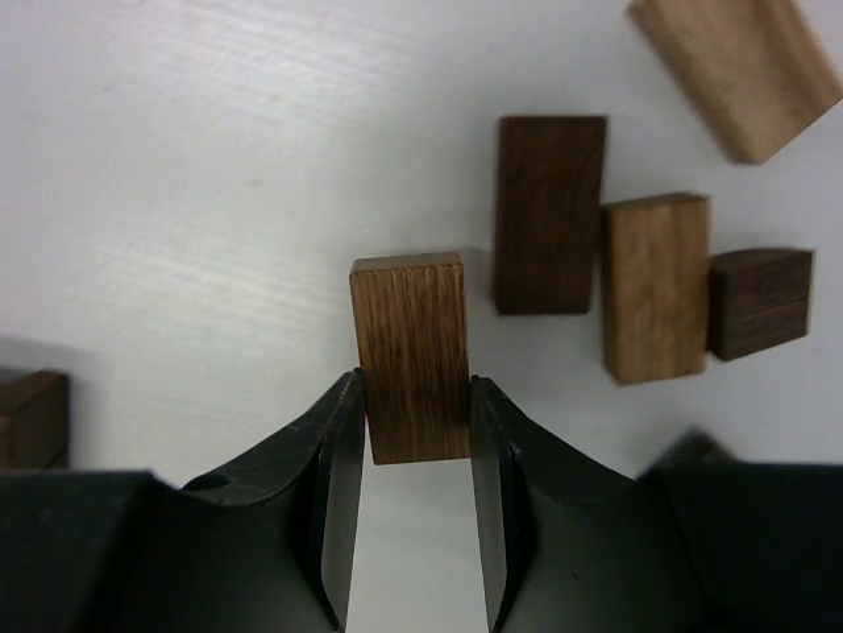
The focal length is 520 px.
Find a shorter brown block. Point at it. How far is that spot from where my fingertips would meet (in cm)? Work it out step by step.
Where the fingertips would meet: at (416, 387), depth ≈ 14.9 cm
Shorter brown block: at (761, 284), depth ≈ 15.7 cm
Ahead = object depth - fingertip depth = 15.7 - 14.9 = 0.8 cm
Right of the fingertips ≈ 10.5 cm
Down from the fingertips ≈ -3.0 cm
Straight-line distance = √(ahead² + right² + down²) = √(0.8² + 10.5² + (-3.0)²) = 10.9 cm
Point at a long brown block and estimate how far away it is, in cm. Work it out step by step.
Position in the image: (408, 300)
Opposite edges: (361, 362), (466, 354)
Size in the image = √((466 - 361)² + (362 - 354)²) = 105 px
Real size ≈ 2.9 cm
Depth = focal length × real size / size in the image = 520 × 2.9 / 105 = 14.4 cm
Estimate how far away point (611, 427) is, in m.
0.193
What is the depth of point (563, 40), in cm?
14.9
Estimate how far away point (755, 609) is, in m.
0.028
